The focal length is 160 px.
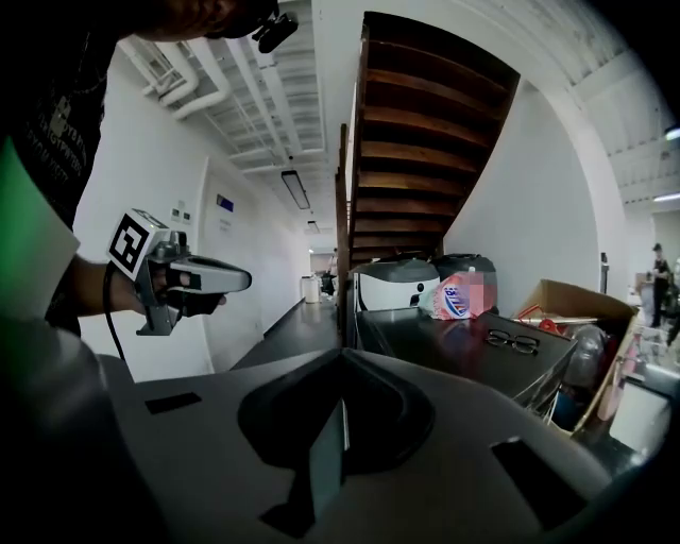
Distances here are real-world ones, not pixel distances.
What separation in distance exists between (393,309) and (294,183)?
2.118 metres

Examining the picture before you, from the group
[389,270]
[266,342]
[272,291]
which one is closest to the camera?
[389,270]

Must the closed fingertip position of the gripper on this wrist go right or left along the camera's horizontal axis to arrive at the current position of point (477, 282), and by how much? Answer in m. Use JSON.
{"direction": "right", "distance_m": 0.479}

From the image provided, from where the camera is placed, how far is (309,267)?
5037mm

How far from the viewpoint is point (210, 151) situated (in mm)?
1071

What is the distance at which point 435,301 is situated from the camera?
551 mm

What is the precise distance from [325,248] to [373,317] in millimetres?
4360

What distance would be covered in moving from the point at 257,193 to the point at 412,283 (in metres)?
2.454

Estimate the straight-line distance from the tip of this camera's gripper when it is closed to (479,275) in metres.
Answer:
0.591

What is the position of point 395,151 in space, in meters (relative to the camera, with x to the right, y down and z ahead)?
(0.456, -0.968, 1.078)

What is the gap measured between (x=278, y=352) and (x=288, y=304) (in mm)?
1829

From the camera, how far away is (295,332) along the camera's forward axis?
8.384 feet

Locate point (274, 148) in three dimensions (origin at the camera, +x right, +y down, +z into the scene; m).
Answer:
(-0.676, -1.286, 1.366)

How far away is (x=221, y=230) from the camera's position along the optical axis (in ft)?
4.631

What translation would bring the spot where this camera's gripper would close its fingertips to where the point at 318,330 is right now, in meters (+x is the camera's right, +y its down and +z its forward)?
(-0.353, 0.971, 2.511)

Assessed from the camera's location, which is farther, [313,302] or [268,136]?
[313,302]

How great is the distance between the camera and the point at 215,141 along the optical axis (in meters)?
1.092

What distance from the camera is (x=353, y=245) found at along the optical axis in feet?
6.488

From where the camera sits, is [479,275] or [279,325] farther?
[279,325]

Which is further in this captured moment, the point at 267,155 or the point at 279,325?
the point at 279,325

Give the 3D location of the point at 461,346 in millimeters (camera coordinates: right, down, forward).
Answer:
(306, 191, 321)

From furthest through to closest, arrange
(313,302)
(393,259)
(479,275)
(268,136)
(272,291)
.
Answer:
1. (313,302)
2. (272,291)
3. (268,136)
4. (393,259)
5. (479,275)

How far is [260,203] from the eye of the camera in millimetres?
2289

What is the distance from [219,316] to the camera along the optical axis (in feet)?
4.349

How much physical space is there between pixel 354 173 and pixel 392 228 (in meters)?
0.800

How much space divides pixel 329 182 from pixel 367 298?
7.846 ft

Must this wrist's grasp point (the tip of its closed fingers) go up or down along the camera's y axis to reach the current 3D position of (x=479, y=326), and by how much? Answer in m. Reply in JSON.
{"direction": "down", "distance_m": 0.129}
